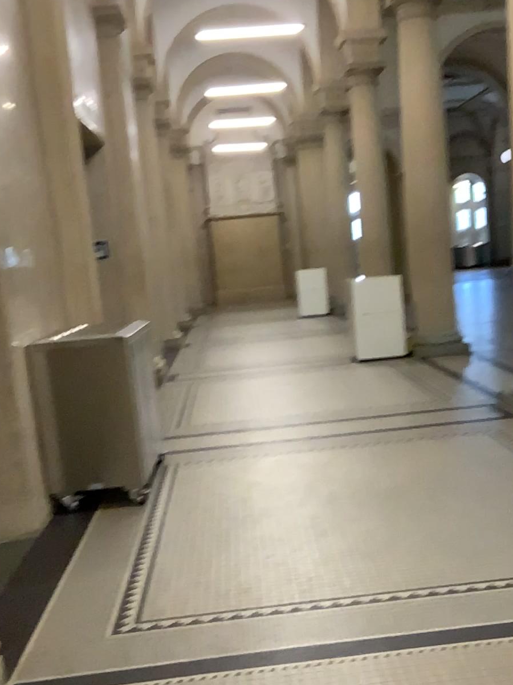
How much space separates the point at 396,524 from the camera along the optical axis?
4439mm

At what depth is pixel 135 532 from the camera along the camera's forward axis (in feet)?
15.5

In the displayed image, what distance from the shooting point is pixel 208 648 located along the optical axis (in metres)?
3.27

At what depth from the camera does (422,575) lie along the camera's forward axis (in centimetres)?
375

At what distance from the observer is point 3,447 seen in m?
5.03

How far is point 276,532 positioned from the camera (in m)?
4.50

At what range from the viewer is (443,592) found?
3.56 metres

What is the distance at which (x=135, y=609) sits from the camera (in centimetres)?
370
